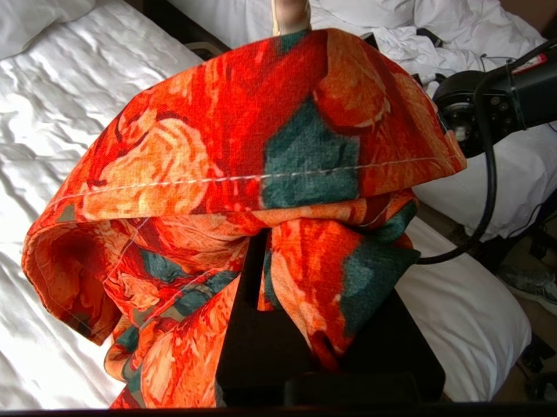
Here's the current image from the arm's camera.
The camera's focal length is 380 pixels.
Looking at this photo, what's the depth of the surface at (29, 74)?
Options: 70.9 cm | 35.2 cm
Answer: 70.9 cm
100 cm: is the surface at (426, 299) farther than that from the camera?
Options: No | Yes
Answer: No
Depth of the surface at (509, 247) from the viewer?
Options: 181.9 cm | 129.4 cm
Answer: 129.4 cm
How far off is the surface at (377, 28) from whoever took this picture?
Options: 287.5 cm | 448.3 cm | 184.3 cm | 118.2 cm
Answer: 118.2 cm
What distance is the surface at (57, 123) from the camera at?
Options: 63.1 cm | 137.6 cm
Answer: 63.1 cm
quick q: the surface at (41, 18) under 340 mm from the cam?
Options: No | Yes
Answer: No
